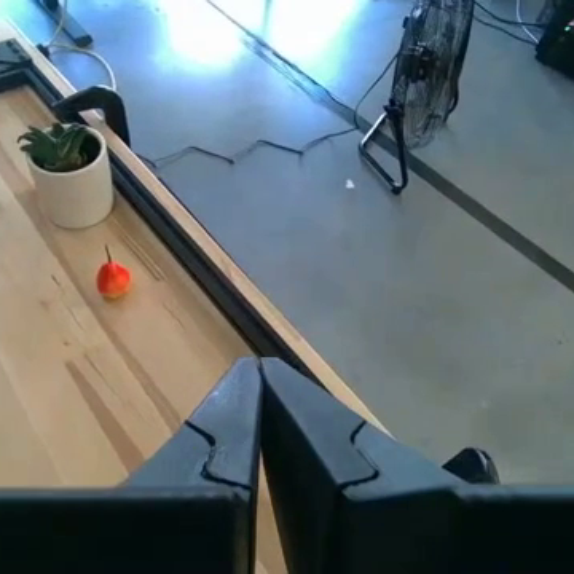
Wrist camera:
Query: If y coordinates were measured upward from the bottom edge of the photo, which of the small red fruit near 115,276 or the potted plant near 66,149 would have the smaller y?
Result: the small red fruit
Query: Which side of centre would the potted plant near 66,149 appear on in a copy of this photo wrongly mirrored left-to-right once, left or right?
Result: right
